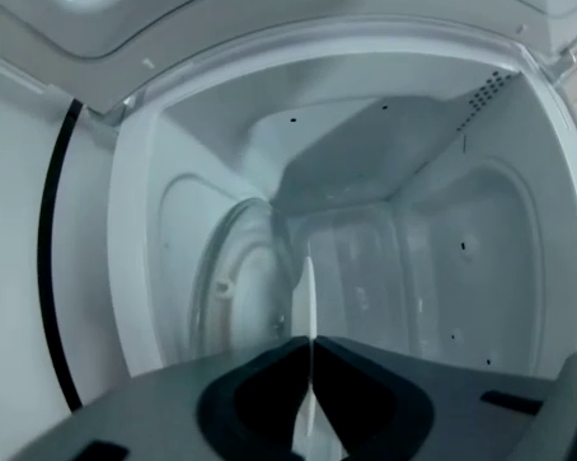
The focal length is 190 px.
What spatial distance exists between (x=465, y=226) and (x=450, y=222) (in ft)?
0.068

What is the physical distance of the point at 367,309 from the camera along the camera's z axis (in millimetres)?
258

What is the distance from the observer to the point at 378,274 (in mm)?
260

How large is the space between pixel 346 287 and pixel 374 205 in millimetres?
133

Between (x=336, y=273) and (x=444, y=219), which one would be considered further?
(x=336, y=273)

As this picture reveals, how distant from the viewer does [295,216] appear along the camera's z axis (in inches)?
11.55

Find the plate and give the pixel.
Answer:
(309, 288)

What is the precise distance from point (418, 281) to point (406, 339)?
0.100 meters

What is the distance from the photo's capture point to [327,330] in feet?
0.891

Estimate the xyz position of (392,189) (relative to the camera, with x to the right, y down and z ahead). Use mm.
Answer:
(136, -56, 230)

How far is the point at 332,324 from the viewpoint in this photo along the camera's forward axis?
10.66 inches

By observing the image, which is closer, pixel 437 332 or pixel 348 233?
pixel 437 332

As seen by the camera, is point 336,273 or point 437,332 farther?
point 336,273

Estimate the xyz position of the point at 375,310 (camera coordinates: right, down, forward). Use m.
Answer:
(0.129, 0.120, 0.254)

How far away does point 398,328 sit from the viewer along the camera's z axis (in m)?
0.238

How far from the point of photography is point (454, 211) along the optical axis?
13.9 centimetres

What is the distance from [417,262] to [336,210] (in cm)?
13.8

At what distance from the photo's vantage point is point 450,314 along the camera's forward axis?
150 mm
